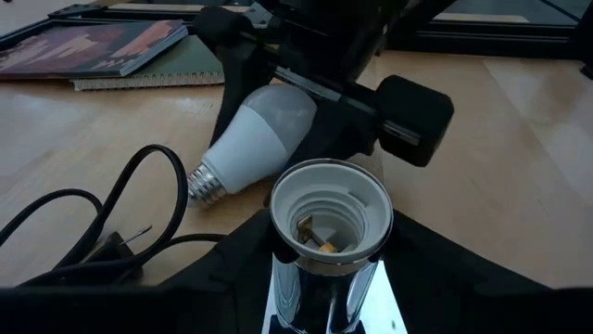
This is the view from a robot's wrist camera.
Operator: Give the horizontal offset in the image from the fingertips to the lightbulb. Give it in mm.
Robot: That's 35 mm left.
